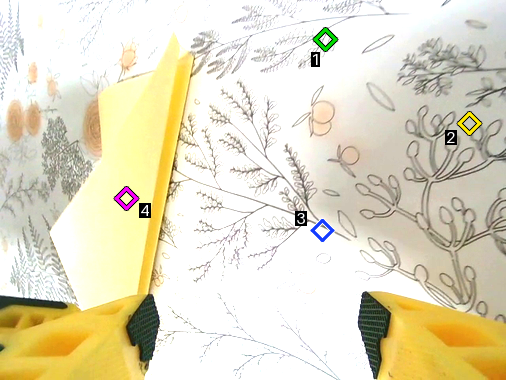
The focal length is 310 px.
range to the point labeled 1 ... 119 mm
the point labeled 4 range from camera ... 160 mm
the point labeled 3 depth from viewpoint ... 123 mm
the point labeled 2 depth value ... 95 mm
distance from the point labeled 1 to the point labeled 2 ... 60 mm
